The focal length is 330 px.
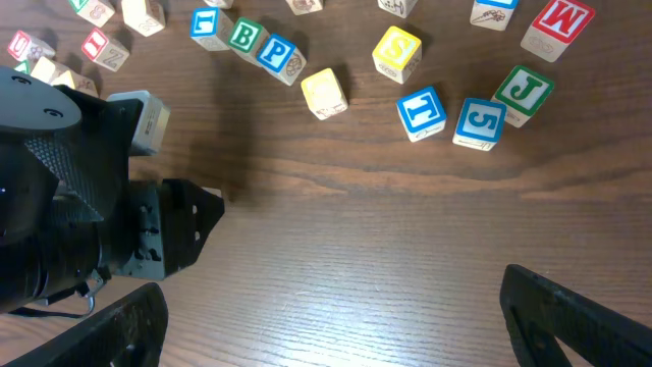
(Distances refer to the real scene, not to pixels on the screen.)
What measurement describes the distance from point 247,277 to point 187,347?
9.5cm

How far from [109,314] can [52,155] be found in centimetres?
10.3

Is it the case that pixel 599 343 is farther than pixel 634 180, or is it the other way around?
pixel 634 180

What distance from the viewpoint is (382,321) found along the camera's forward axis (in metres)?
0.277

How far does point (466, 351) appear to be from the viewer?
256 mm

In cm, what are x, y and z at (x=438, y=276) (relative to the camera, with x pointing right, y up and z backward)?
(9.4, -7.7, -26.8)

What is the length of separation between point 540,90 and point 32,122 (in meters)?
0.295

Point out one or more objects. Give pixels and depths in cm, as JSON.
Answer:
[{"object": "pale yellow cube", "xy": [325, 92], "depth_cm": 28.2}]

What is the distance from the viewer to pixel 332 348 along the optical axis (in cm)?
28.5

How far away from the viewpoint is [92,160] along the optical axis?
0.169 m

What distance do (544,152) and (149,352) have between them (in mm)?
287

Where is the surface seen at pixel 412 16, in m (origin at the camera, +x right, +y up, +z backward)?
(0.081, 0.150, -0.299)

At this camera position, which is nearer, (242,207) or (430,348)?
(430,348)

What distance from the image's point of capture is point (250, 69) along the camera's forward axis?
341 millimetres

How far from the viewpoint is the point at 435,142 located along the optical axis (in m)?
0.281

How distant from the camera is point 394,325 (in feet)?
0.896

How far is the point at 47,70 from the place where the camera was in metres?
0.385
